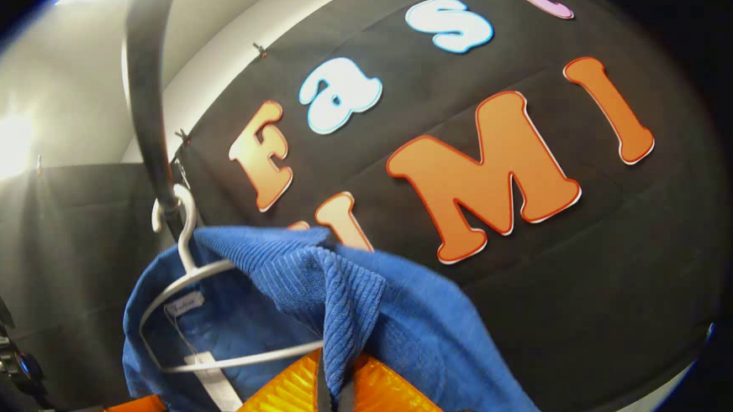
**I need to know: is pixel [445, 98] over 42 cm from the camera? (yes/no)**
Yes.

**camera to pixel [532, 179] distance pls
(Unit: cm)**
About 50.4 cm.

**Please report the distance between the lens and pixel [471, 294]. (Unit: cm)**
About 55.8 cm.

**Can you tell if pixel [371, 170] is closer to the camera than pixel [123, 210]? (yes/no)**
Yes.

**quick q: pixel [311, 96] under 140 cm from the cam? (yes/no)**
Yes.

